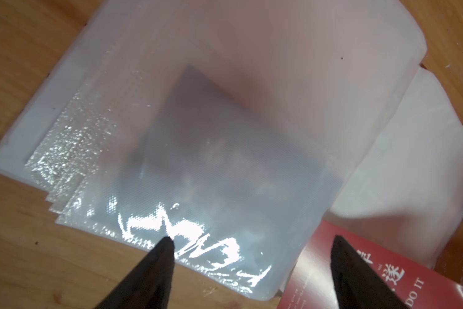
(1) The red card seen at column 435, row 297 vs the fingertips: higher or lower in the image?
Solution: lower
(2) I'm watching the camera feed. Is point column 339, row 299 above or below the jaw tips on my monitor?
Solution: below
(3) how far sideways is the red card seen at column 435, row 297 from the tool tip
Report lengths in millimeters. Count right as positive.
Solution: 162
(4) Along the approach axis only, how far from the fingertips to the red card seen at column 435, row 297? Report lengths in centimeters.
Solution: 3.8
